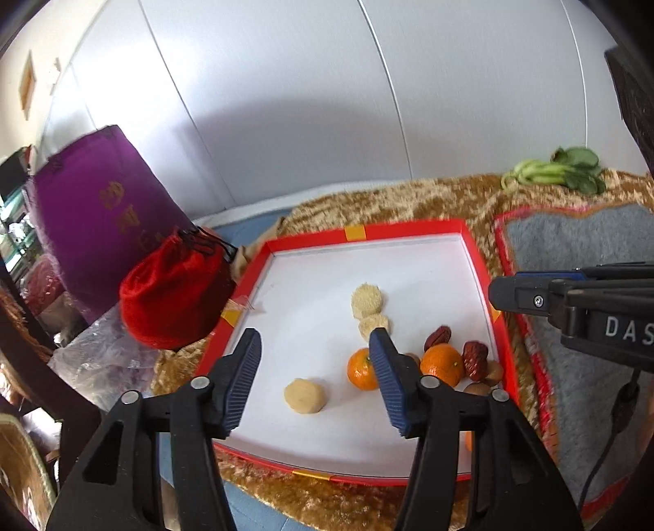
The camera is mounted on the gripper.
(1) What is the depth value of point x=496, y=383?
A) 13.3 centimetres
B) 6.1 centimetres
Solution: A
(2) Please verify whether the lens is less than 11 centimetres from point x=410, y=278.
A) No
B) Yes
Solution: A
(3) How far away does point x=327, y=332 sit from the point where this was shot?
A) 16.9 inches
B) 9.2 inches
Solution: B
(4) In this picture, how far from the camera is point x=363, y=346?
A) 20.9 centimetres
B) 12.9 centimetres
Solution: A
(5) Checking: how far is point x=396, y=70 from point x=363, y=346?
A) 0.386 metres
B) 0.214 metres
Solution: A
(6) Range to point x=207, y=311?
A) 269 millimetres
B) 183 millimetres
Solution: A
